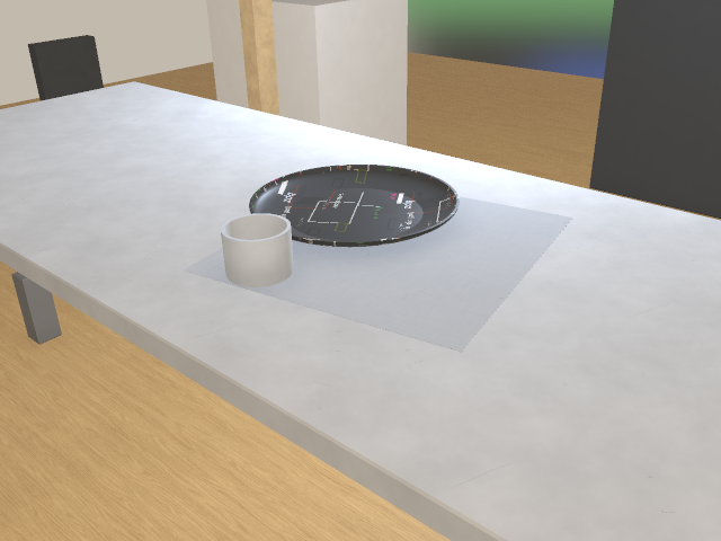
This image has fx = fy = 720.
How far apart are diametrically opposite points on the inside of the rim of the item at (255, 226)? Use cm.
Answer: 6.7 cm
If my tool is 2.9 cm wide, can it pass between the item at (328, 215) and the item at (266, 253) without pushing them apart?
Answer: no
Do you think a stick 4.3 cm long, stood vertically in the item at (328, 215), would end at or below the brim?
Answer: no
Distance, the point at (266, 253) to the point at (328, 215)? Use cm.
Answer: 19.4 cm
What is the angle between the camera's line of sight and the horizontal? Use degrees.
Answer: 27°
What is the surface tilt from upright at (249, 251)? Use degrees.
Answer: 0°
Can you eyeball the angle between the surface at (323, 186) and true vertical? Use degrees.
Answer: 77°
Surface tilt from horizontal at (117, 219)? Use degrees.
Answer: 0°
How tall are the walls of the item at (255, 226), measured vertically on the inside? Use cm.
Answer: 4.9 cm
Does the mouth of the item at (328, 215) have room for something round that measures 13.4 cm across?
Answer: yes
